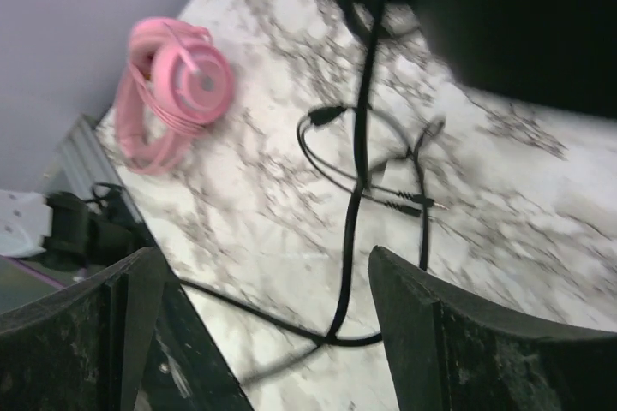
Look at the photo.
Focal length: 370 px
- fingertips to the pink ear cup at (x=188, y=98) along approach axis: 30.3 centimetres.
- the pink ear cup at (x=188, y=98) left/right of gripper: Left.
